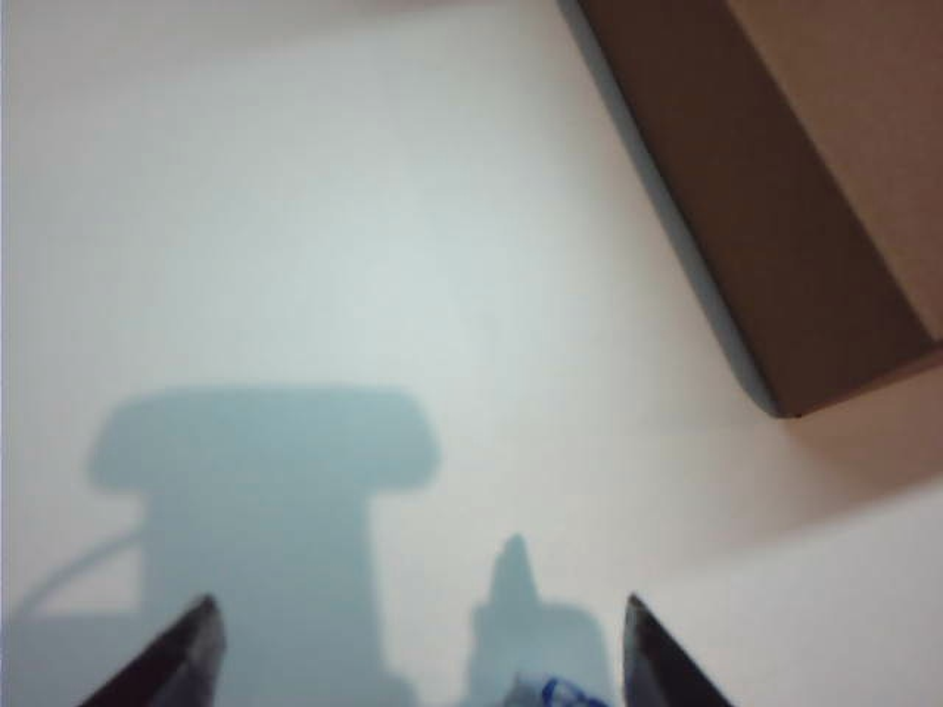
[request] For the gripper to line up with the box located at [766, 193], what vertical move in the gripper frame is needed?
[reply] The box located at [766, 193] is 3.5cm up.
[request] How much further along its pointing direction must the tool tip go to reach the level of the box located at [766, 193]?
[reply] Approx. 9.4cm.
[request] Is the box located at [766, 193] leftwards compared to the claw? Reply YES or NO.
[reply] NO
